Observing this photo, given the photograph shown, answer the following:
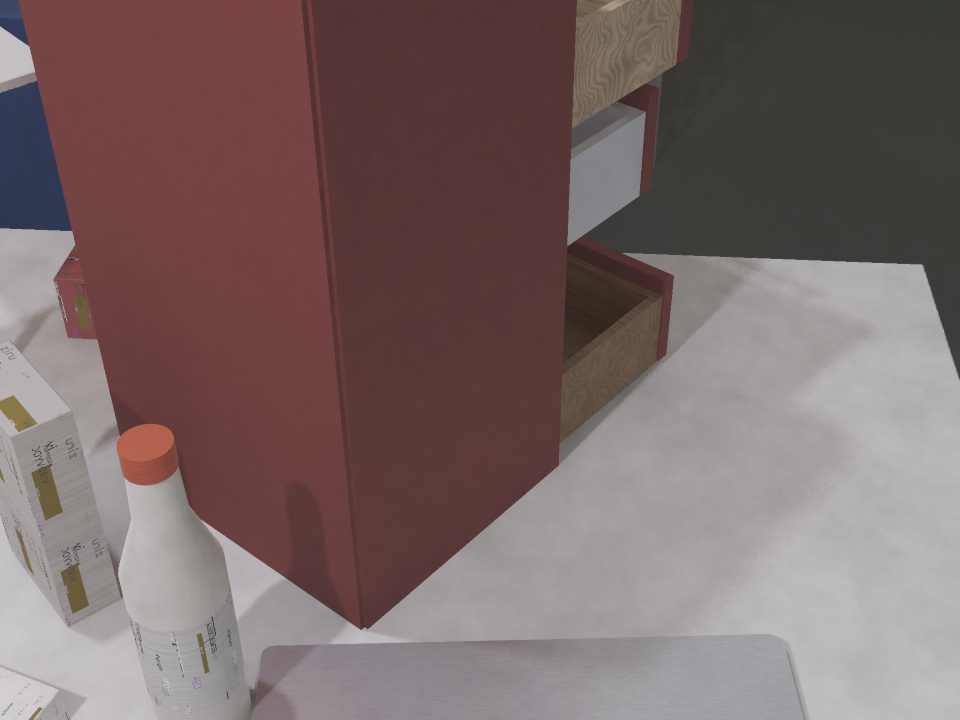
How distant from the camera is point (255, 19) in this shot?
2.140 ft

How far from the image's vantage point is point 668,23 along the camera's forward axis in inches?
35.81

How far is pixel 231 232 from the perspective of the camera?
76.2 centimetres

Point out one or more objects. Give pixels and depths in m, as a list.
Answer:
- box (50, 494): 0.836 m

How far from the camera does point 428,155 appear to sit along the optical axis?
0.74 metres

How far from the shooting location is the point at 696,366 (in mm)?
1121

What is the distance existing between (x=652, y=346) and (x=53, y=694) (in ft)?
1.76

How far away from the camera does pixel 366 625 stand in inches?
35.32

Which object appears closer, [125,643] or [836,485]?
[125,643]

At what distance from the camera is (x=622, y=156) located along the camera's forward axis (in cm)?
93.3

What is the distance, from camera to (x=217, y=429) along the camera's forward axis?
2.932 ft

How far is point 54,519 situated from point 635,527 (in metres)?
0.41

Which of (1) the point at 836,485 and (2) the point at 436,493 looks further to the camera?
(1) the point at 836,485

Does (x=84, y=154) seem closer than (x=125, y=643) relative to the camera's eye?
Yes

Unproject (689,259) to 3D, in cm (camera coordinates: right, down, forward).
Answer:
(19.7, -9.4, 124.9)

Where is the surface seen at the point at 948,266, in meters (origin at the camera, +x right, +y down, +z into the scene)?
(0.829, -0.165, 2.350)

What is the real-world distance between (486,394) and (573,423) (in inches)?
6.41

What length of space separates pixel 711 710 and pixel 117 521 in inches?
17.74
